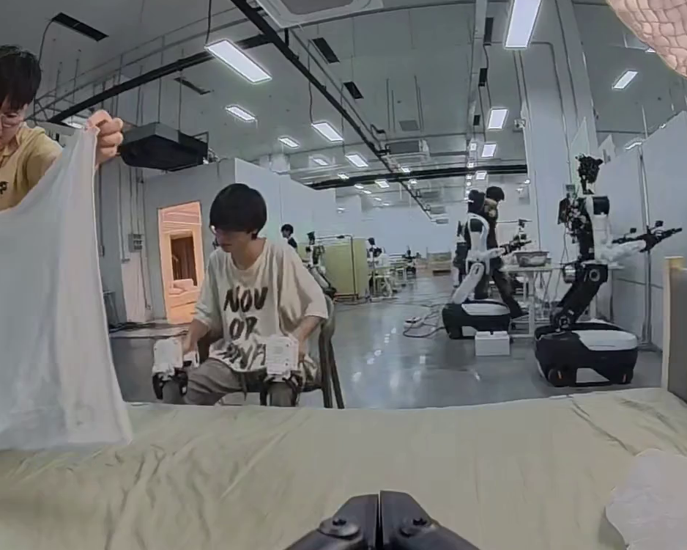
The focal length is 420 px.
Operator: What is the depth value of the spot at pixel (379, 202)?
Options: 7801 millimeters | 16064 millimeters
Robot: 7801 millimeters
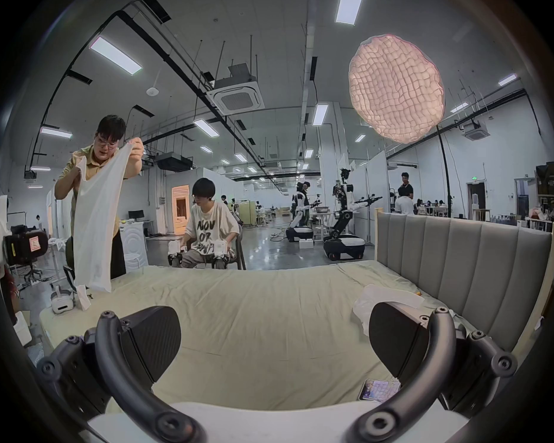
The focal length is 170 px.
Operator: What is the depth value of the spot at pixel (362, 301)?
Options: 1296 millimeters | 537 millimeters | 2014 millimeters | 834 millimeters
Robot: 537 millimeters
